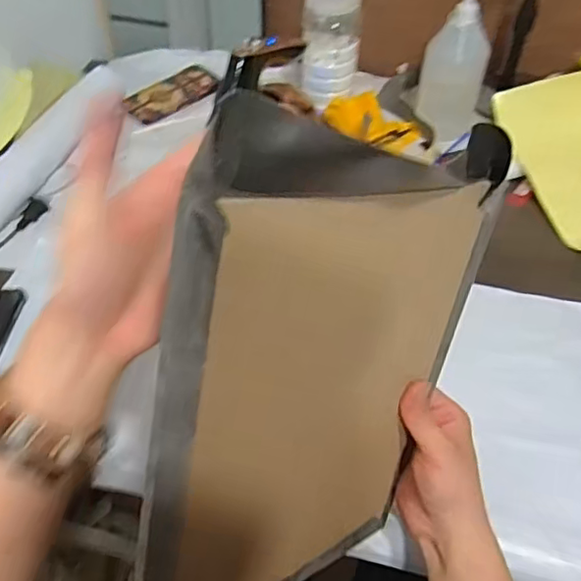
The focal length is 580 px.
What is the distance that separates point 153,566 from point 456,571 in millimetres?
228

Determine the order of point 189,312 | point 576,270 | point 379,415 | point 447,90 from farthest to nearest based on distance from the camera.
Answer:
point 447,90
point 576,270
point 379,415
point 189,312

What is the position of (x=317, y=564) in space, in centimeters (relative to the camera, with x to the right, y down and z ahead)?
(2.0, 20.7, 43.4)

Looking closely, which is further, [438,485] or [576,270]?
[576,270]

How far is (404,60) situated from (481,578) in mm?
771

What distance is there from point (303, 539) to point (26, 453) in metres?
0.208

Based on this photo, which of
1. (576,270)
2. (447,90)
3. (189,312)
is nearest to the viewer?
(189,312)

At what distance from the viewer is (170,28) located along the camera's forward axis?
977 mm

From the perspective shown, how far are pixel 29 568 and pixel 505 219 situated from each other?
64.9 cm

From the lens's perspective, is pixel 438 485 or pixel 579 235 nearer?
pixel 438 485

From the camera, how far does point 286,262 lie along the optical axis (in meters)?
0.275

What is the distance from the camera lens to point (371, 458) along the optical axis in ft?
1.422

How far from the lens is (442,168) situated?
29.9 cm

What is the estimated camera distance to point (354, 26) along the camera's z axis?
0.811m

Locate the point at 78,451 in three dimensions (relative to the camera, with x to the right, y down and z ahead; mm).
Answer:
(-118, 90, 308)

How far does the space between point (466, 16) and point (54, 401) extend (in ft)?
2.250

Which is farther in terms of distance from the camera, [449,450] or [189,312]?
[449,450]

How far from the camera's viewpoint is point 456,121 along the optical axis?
2.739 feet

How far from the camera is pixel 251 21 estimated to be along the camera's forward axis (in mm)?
935

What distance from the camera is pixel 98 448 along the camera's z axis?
12.52 inches

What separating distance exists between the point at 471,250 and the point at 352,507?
0.211m

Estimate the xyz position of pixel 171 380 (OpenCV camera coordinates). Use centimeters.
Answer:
(-5.2, 3.9, 24.6)

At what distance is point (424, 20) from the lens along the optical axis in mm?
894
